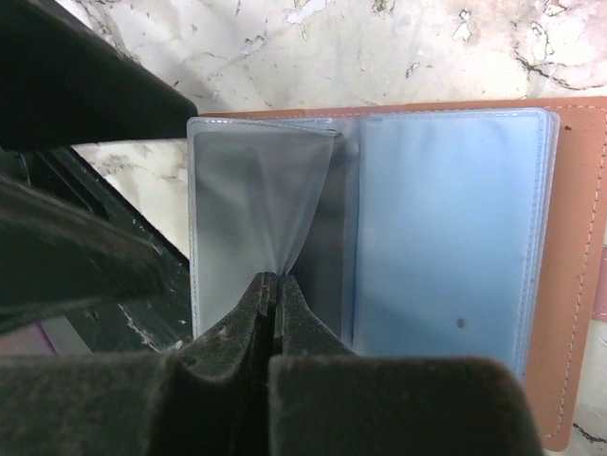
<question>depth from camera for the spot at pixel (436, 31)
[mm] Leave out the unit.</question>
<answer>133</answer>
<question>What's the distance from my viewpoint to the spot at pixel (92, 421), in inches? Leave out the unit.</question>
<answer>1.2</answer>
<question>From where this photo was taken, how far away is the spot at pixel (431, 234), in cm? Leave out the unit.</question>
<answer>13.1</answer>
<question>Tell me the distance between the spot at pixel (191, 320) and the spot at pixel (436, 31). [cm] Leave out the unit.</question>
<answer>18.5</answer>
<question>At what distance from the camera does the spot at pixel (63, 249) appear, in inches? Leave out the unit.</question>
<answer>3.3</answer>
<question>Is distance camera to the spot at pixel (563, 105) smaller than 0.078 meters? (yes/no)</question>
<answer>No.</answer>
